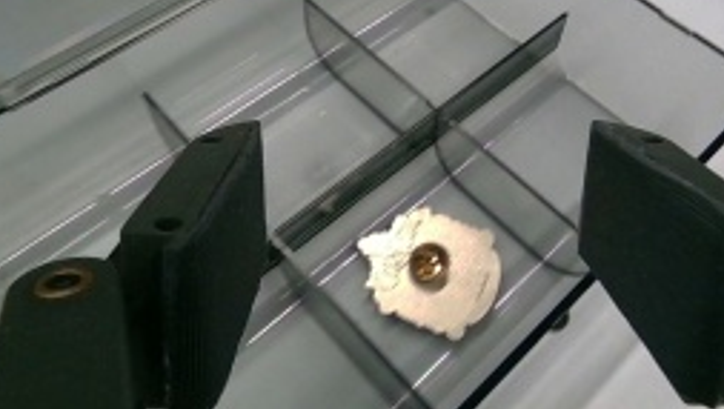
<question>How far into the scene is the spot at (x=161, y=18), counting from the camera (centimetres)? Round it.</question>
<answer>approximately 17 centimetres</answer>
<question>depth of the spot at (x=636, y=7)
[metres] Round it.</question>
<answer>approximately 0.17 metres</answer>
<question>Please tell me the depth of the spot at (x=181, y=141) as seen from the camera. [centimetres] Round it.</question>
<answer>approximately 17 centimetres</answer>
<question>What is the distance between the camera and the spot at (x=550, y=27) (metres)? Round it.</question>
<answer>approximately 0.19 metres</answer>
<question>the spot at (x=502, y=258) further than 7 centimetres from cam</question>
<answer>yes</answer>
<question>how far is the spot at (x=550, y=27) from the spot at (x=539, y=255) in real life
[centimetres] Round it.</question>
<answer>approximately 7 centimetres</answer>
